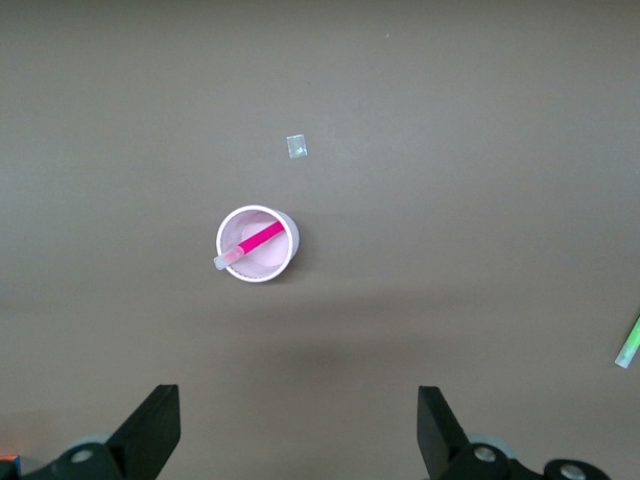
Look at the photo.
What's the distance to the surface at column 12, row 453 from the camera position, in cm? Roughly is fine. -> 61 centimetres.
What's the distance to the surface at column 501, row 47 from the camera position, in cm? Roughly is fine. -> 53 centimetres.
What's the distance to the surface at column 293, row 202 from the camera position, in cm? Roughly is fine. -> 56 centimetres.
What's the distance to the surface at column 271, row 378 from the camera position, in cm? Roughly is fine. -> 58 centimetres.
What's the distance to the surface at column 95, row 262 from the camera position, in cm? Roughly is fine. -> 58 centimetres.
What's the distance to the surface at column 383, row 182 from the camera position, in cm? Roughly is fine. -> 55 centimetres.
